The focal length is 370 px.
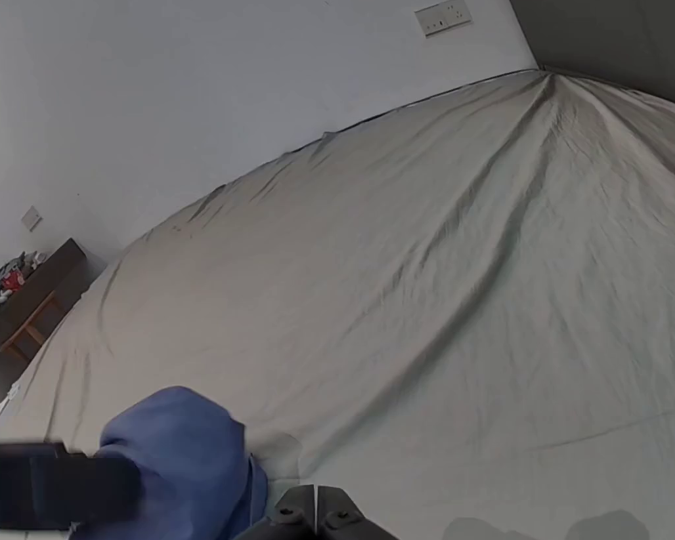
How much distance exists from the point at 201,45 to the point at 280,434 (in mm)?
1410

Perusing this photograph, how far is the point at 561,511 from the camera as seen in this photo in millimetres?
156

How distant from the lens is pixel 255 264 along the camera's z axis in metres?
0.650

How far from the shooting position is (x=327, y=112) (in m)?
1.317

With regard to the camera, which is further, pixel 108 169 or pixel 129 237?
pixel 129 237

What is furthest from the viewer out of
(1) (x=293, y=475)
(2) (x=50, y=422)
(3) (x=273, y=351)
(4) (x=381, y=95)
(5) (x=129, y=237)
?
(5) (x=129, y=237)

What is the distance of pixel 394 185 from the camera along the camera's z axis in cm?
64.9

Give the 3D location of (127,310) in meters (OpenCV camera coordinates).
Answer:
(-0.525, 0.087, 0.830)

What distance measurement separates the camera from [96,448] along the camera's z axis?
40.8cm

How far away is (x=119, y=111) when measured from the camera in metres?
1.331

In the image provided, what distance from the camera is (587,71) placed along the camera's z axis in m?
0.739

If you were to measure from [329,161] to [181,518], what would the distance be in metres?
0.957

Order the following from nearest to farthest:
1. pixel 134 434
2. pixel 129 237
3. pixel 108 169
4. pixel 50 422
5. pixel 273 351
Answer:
pixel 134 434 → pixel 273 351 → pixel 50 422 → pixel 108 169 → pixel 129 237

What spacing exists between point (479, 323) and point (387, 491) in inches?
6.37

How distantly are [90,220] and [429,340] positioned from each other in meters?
1.910

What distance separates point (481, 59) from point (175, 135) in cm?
119.5

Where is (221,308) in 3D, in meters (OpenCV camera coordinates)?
(-0.185, 0.058, 0.572)

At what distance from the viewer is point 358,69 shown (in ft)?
3.999

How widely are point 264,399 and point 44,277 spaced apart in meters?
1.800

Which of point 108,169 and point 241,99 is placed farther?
point 108,169

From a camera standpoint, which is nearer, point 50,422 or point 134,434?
point 134,434

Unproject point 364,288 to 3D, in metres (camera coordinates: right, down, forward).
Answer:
(0.031, 0.021, 0.430)

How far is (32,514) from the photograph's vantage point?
10.7 cm
